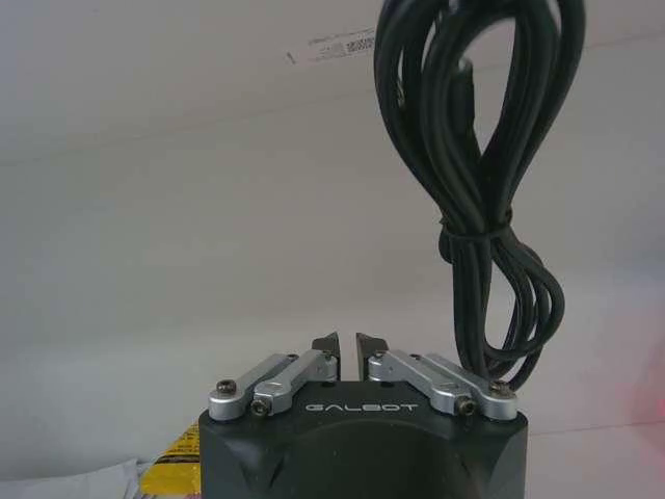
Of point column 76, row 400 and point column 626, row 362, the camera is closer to point column 626, row 362.
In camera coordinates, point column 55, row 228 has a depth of 418 mm.
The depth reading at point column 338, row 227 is 390 mm.
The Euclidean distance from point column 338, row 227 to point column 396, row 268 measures 68 mm.
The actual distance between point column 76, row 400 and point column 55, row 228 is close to 191 mm.
